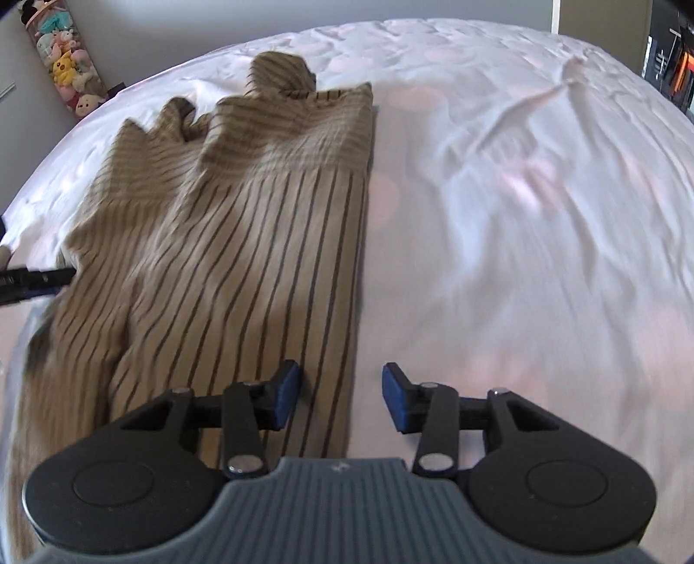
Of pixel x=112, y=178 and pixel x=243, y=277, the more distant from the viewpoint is pixel x=112, y=178.
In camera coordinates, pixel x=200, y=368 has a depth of 154 mm.
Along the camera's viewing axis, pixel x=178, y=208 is 229 mm out.
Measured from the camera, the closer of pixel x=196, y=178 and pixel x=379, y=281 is pixel x=379, y=281.
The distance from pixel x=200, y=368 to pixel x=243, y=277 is 61 mm.
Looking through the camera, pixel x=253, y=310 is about 177 mm away.
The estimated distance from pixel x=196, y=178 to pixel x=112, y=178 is 125 mm.
